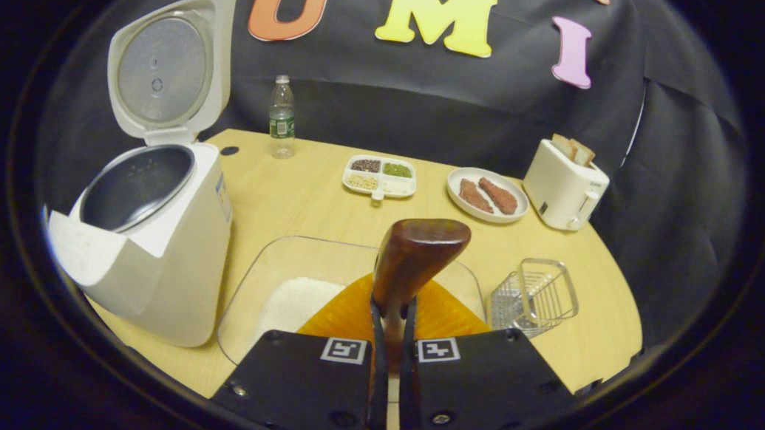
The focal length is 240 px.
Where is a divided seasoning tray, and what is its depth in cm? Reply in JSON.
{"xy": [377, 175], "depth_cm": 52.3}
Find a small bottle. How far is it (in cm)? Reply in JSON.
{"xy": [281, 97], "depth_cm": 47.4}
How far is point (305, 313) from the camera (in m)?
0.225
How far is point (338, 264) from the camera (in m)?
0.303
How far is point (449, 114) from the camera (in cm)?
68.4
